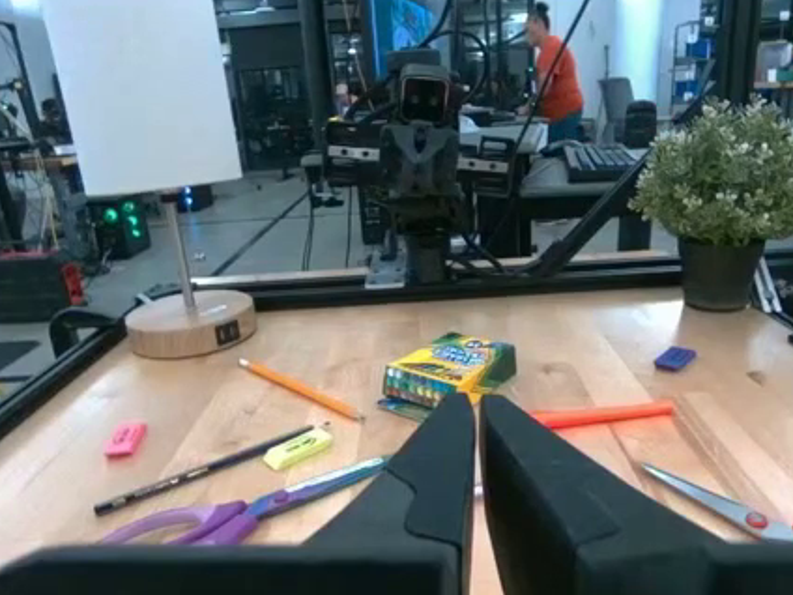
Operator: When listing objects in order starting from the image's right edge, does the pink eraser at pixel (128, 435) come before or after the gripper? Format: JSON
Robot: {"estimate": "after"}
Operator: Starting above the yellow eraser at pixel (298, 449), does the gripper need to move right in the image to reach the pink eraser at pixel (128, 435)? Format: JSON
Robot: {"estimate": "no"}
Operator: Sharing only one half of the picture, right or left, which half would mostly show the purple scissors? Format: JSON
Robot: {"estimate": "left"}
